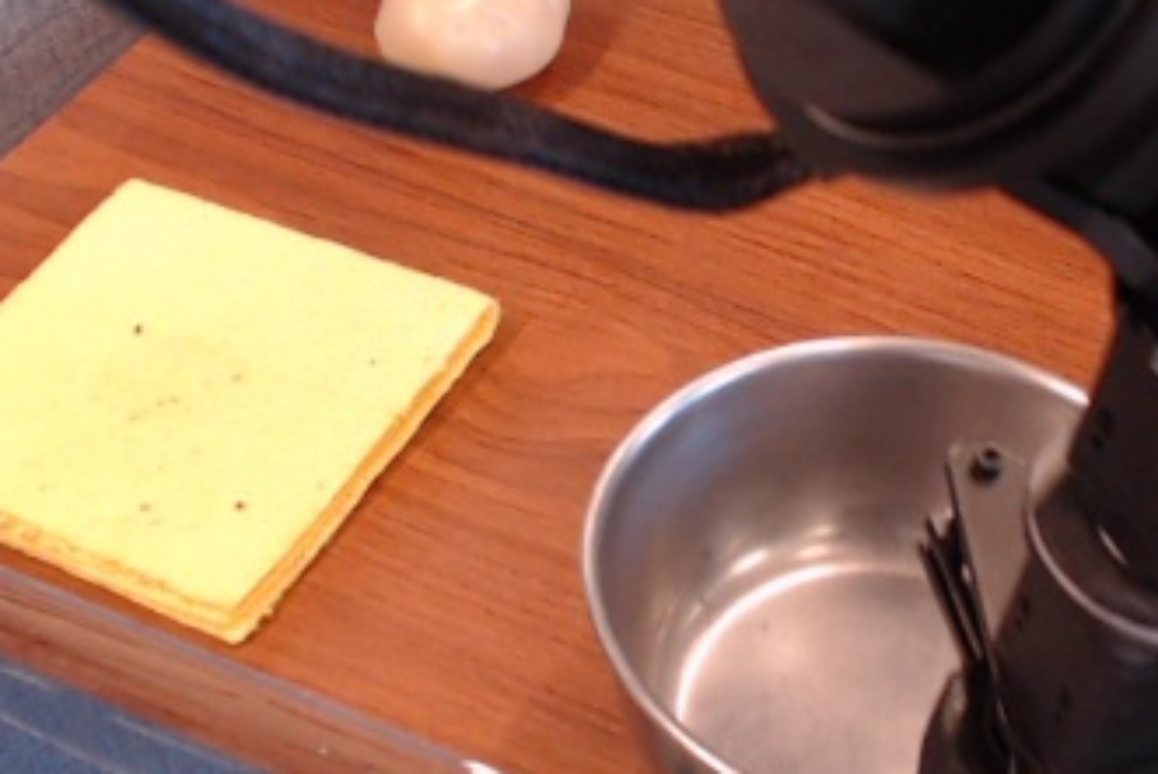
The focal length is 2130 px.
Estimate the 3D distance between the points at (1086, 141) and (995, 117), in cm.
0.7
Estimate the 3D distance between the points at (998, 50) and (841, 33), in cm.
1.3
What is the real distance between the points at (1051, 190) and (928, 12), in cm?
3.9
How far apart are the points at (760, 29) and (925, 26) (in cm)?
2.1
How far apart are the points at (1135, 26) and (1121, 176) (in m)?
0.035
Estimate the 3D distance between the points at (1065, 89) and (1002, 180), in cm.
1.0
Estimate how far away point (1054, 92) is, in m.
0.167
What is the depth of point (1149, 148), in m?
0.196
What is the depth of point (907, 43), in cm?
16.3
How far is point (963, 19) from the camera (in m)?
0.165
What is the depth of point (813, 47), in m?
0.174
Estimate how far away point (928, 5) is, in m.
0.162
